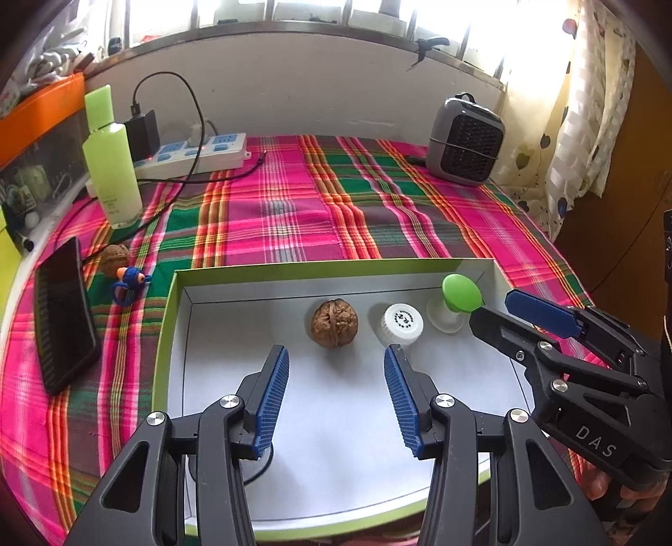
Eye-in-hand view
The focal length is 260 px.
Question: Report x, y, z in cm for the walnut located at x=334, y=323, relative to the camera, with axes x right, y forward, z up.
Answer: (-0.1, 14.6, -2.1)

